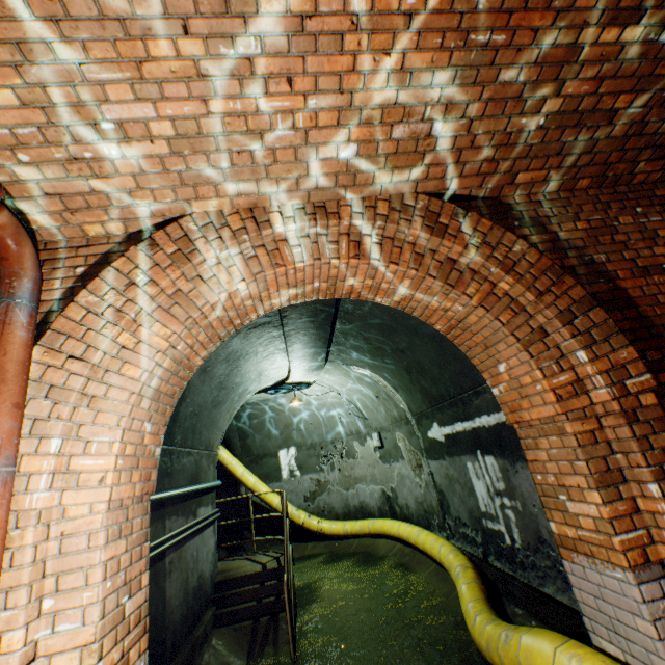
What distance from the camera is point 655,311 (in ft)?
9.20

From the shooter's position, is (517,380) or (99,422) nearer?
(99,422)

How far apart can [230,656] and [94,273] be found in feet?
18.3

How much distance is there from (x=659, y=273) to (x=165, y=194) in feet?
13.8

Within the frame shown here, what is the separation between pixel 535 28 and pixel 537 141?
85 cm

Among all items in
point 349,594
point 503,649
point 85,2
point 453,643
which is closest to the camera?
point 85,2

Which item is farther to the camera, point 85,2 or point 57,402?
point 57,402

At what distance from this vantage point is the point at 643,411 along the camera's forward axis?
7.75 ft

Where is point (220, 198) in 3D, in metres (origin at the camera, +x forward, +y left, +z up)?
(2.62, 0.88, 1.05)

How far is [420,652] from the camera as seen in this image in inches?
179

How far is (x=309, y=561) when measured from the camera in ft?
30.4

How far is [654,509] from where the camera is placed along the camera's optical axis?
2.20m

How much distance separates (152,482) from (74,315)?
1404 mm

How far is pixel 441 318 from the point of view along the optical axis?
10.5 feet

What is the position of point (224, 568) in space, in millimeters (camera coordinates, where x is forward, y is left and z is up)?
(6777, 2192, -4818)

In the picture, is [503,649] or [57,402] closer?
[57,402]

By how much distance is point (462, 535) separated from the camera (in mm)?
6113

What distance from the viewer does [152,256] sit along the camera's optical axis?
251cm

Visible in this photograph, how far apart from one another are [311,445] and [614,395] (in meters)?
9.88

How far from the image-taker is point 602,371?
8.00 ft

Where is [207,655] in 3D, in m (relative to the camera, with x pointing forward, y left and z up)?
(4.62, 1.74, -4.49)

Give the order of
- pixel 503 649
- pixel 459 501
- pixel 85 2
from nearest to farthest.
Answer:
pixel 85 2
pixel 503 649
pixel 459 501

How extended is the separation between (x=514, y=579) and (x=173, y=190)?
241 inches
